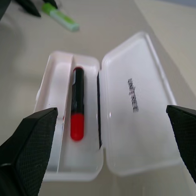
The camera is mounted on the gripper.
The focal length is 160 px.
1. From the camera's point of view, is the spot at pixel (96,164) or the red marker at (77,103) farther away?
the red marker at (77,103)
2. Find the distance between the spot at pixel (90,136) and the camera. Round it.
approx. 21 cm
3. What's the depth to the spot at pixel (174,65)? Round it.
approx. 36 cm
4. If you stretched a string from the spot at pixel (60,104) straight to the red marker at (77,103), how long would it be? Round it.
approx. 3 cm
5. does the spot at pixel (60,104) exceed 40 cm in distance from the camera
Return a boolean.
false
